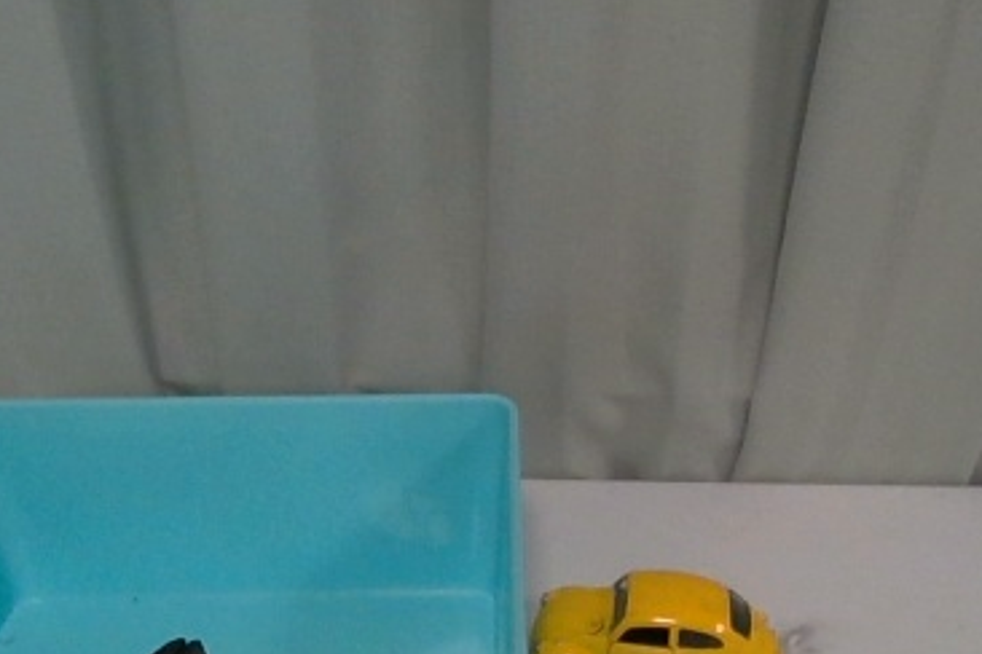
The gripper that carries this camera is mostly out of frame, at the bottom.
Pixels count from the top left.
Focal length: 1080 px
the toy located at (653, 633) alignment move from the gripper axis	Right 4.2 cm, down 22.0 cm.
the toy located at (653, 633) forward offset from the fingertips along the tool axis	25.4 cm.
